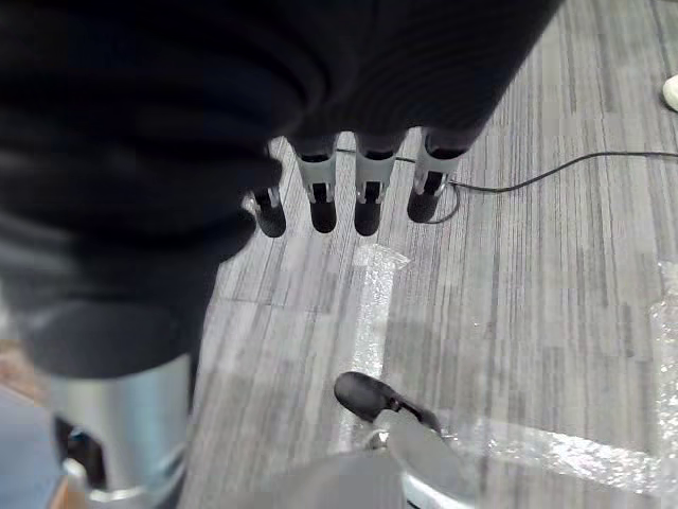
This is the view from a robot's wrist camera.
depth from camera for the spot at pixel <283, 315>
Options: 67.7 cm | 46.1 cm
67.7 cm
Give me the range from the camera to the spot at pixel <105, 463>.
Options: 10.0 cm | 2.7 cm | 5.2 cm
10.0 cm
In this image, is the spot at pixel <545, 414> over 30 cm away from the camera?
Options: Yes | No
Yes
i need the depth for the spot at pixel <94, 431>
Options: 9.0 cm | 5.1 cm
9.0 cm
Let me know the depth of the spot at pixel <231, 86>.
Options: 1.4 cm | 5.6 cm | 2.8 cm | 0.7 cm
5.6 cm
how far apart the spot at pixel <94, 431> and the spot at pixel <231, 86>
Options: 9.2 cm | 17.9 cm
9.2 cm
